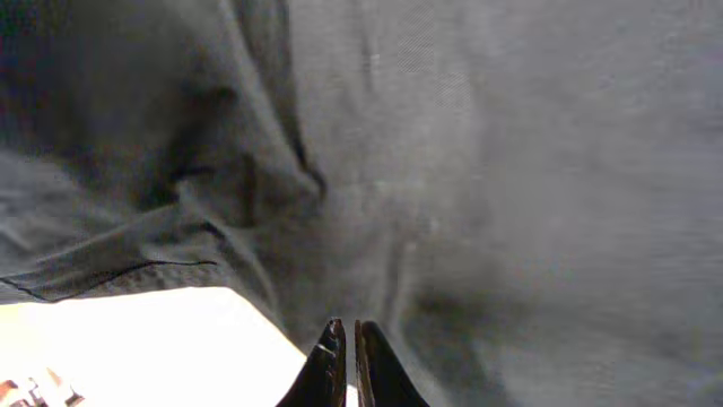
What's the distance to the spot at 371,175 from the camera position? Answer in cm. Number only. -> 12.0
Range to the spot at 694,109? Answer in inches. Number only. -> 2.9
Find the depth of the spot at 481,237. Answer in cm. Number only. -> 10.8
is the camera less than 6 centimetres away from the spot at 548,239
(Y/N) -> N.
